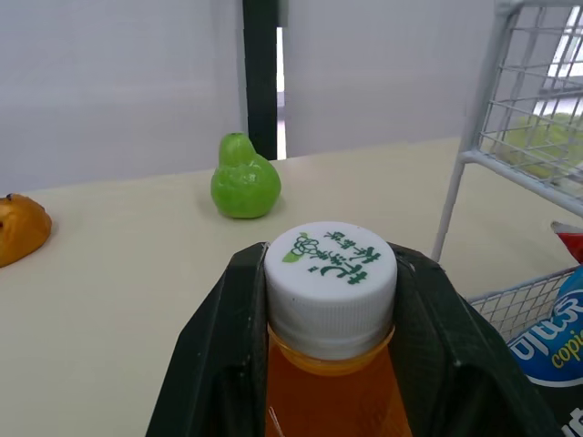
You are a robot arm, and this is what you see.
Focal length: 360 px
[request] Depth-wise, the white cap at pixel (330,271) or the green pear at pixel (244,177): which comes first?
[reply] The white cap.
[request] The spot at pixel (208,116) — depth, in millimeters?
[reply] 604 millimeters.
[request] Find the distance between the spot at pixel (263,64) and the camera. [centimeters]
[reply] 58.1 centimeters.
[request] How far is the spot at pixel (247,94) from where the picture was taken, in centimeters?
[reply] 59.6 centimeters.
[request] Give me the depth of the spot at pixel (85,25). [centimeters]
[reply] 48.0 centimeters.
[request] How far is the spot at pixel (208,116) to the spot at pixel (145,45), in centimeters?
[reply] 13.9 centimeters.
